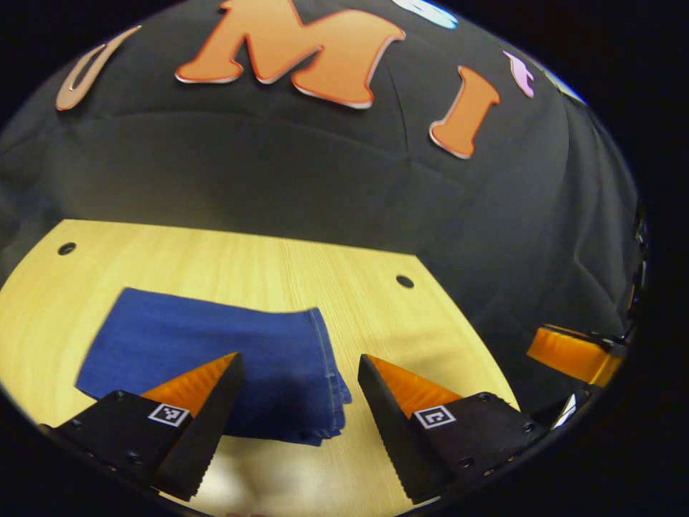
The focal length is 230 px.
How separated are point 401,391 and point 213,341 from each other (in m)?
0.29

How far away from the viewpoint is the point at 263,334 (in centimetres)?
32.9

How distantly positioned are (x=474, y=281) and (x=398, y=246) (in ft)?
1.49

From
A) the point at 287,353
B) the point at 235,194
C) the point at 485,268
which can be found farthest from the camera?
the point at 485,268

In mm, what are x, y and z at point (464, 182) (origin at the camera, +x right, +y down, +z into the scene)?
(377, -259, 598)

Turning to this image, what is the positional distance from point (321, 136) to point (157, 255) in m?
0.44

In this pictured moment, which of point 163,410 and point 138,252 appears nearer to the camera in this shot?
point 163,410

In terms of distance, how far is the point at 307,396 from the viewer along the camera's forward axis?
261 mm

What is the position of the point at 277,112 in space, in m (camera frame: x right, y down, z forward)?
(-0.109, -0.313, 0.335)

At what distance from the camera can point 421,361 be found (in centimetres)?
39.9

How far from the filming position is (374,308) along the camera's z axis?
49.1 centimetres

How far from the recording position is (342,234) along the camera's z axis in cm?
62.3

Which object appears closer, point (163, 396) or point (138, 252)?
point (163, 396)

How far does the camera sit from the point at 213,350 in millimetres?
267

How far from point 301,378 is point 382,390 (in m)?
0.22

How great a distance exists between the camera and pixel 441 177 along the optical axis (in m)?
0.57

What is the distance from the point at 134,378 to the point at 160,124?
0.49 meters

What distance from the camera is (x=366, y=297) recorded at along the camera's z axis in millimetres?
514

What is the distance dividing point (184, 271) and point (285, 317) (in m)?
0.23

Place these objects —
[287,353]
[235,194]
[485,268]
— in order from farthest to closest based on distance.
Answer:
[485,268] → [235,194] → [287,353]

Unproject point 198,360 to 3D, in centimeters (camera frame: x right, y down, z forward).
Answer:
(-19.6, 16.3, 24.2)

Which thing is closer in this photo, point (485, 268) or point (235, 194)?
point (235, 194)

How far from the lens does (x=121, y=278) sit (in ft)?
0.90
